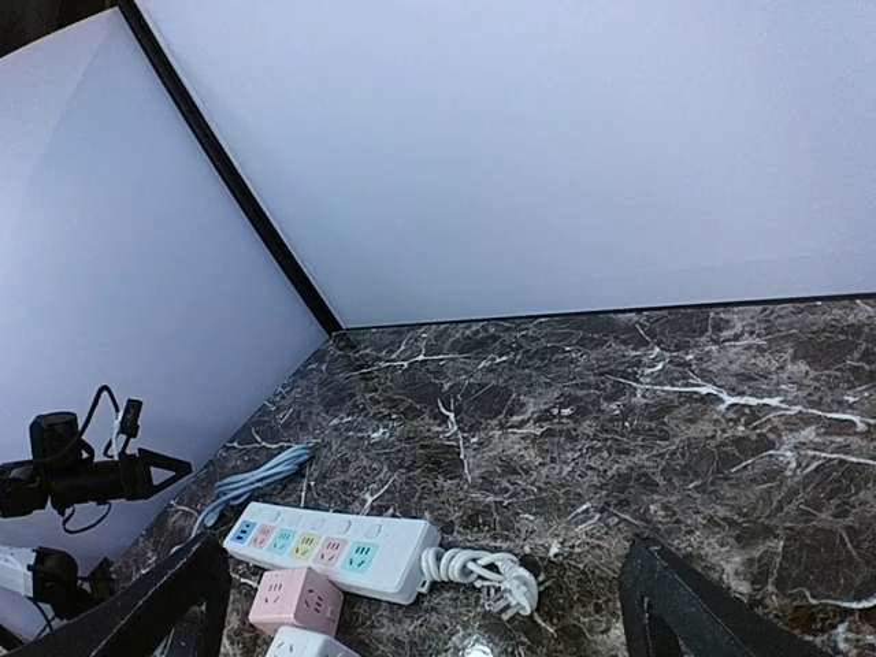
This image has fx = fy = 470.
Query: Relative to the white plug seen at (299, 637), is the camera's pointing error a rightward one?
[A] no [B] yes
Result: [B]
Query: If you had to point to where the pink cube socket seen at (299, 598) isn't, would you point left or right of centre?
[A] left [B] right
Result: [B]
